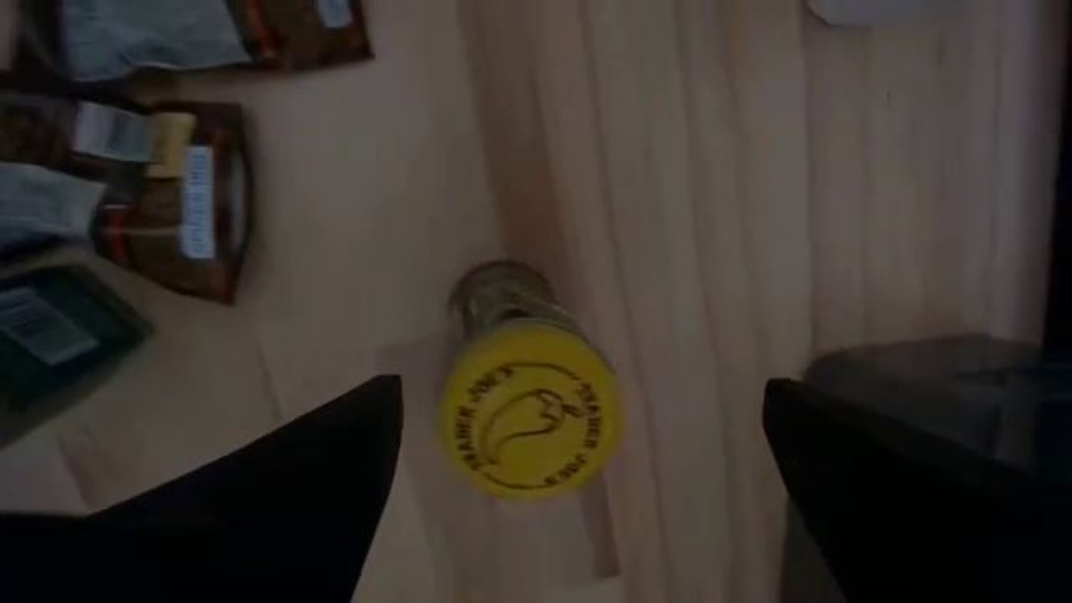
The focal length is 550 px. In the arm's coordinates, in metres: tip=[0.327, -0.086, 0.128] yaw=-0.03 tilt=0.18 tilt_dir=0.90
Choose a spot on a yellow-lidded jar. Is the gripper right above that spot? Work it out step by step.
Yellow-lidded jar: at (528, 411)
Spot straight below the gripper: (575, 364)
Error right in the image ≈ -0.011 m
Error up in the image ≈ -0.011 m
Image right, in the arm's axes = (cos(yaw), sin(yaw)) = (cos(-0.03), sin(-0.03)) = (1.000, -0.030)
Image up, in the arm's axes = (-sin(yaw), cos(yaw)) = (0.030, 1.000)
Move = error right × image right + error up × image up = -0.011 × (1.000, -0.030) + (-0.011) × (0.030, 1.000) = (-0.011, -0.011) m
New position = tip + move = (0.327, -0.086) + (-0.011, -0.011) = (0.316, -0.097) m
Length of the move = √((-0.011)² + (-0.011)²) = 0.016 m
Lined up (within 0.02 m)? 0.016 < 0.02, so yes
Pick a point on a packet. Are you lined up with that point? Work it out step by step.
Packet: at (168, 185)
Spot straight below the gripper: (575, 364)
Error right in the image ≈ -0.132 m
Error up in the image ≈ 0.041 m
Image right, in the arm's axes = (cos(yaw), sin(yaw)) = (cos(-0.03), sin(-0.03)) = (1.000, -0.030)
Image up, in the arm's axes = (-sin(yaw), cos(yaw)) = (0.030, 1.000)
Move = error right × image right + error up × image up = -0.132 × (1.000, -0.030) + 0.041 × (0.030, 1.000) = (-0.131, 0.045) m
New position = tip + move = (0.327, -0.086) + (-0.131, 0.045) = (0.196, -0.041) m
Length of the move = √((-0.131)² + 0.045²) = 0.139 m
Lined up (within 0.02 m)? 0.139 ≥ 0.02, so no
